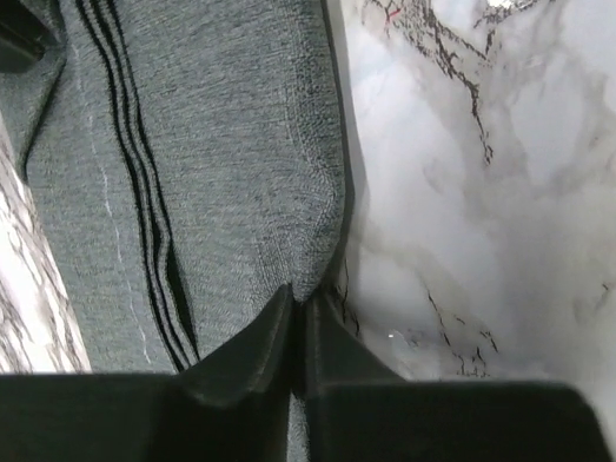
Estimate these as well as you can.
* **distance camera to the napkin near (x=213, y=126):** 14.5 centimetres
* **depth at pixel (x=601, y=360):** 10.9 centimetres
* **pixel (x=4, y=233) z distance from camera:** 27.5 centimetres
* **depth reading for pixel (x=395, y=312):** 13.8 centimetres
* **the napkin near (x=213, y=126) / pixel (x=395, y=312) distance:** 8.0 centimetres
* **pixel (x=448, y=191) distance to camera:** 11.8 centimetres
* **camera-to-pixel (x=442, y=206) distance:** 12.0 centimetres
